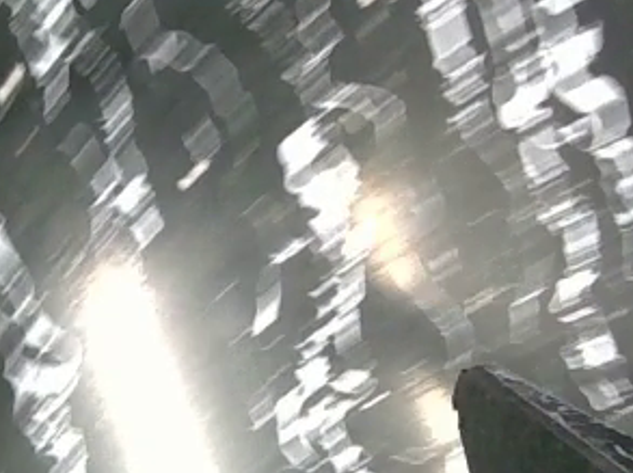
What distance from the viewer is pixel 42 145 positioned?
0.365m

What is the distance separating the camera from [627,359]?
0.491 meters

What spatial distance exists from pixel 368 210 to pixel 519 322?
107 mm

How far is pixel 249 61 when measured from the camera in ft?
1.343

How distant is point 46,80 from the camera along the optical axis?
0.368m

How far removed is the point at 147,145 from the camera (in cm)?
38.5

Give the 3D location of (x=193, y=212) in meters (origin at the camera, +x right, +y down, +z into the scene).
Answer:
(-0.058, -0.011, 0.391)

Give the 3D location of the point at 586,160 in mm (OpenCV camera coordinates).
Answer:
(149, -42, 489)

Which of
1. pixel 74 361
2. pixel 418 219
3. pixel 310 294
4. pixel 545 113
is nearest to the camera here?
pixel 74 361

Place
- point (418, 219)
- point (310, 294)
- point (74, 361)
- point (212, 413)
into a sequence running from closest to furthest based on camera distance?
point (74, 361) < point (212, 413) < point (310, 294) < point (418, 219)

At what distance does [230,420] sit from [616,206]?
0.838 ft

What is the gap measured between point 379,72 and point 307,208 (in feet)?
0.268

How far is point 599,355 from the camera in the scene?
0.483m

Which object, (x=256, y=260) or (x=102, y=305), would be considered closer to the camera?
(x=102, y=305)

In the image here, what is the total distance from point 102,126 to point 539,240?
0.795 ft

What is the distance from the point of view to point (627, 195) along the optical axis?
500 mm

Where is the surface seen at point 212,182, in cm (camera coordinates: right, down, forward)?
(-4.9, -2.5, 39.6)

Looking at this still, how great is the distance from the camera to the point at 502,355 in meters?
0.456

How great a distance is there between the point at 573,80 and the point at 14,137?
0.307 metres

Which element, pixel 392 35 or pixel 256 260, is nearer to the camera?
pixel 256 260

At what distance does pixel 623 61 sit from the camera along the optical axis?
50.6 centimetres

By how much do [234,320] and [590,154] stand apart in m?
0.230

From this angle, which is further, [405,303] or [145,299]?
[405,303]
